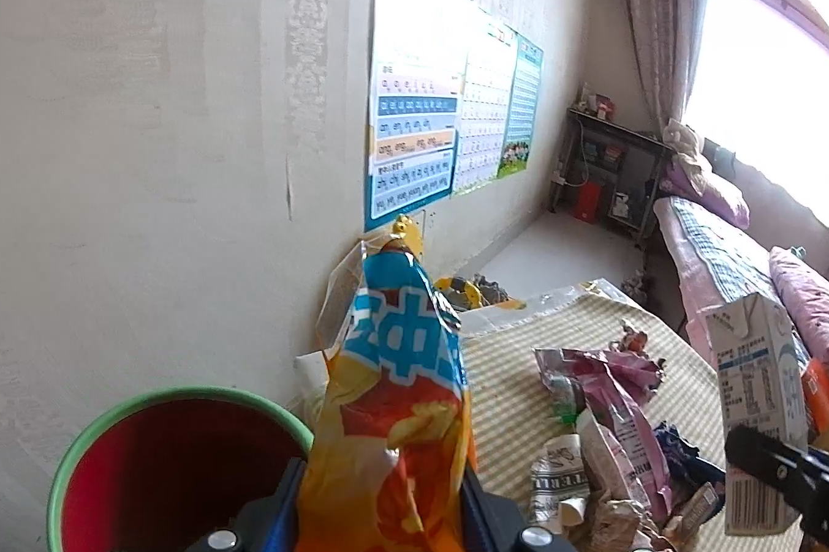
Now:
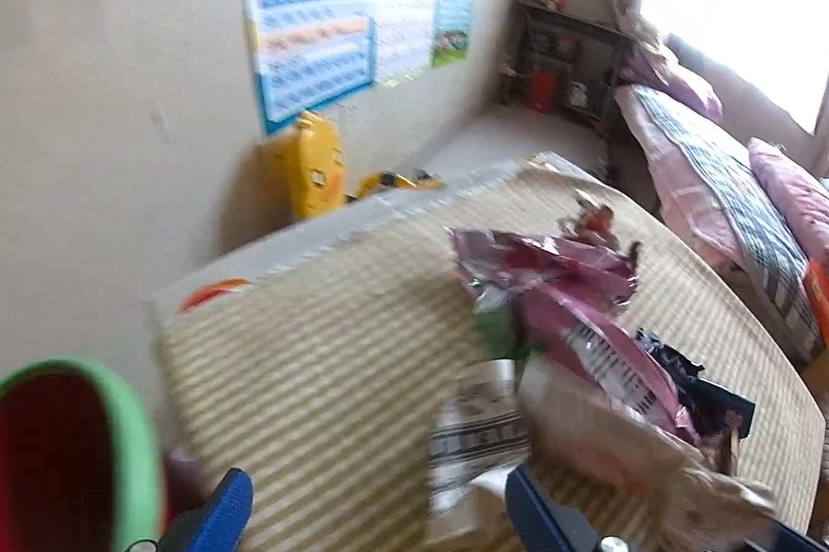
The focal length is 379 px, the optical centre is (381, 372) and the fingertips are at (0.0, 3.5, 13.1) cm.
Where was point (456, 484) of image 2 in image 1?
[547, 508]
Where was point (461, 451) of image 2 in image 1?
[550, 488]
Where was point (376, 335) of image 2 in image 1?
[485, 415]
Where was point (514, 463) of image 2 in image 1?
[581, 496]
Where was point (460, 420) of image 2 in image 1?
[550, 469]
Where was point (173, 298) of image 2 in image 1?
[319, 362]
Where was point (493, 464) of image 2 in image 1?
[568, 497]
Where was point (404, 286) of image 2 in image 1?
[503, 383]
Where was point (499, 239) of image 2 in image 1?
[567, 355]
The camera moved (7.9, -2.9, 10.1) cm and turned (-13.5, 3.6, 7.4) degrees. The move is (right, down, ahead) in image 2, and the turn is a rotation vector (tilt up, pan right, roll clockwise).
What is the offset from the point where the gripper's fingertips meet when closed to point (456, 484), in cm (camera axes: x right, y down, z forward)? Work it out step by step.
In image 1: (547, 508)
Lens distortion: too large to triangulate
Estimated depth ≈ 16.5 cm
Right of the camera ≈ 3.4 cm
Down from the camera ≈ 5.2 cm
Offset = (right, down, depth) - fingertips = (3.4, 5.2, 16.5) - (0.0, 3.5, 13.1) = (3.4, 1.7, 3.4) cm
Would closing now pinch that exact spot? no
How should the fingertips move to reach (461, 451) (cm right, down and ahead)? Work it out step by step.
In image 1: (550, 488)
Lens distortion: too large to triangulate
Estimated depth ≈ 17.4 cm
Right of the camera ≈ 3.8 cm
Down from the camera ≈ 3.8 cm
Offset = (right, down, depth) - fingertips = (3.8, 3.8, 17.4) - (0.0, 3.5, 13.1) = (3.8, 0.3, 4.3) cm
Would closing now pinch that exact spot? no
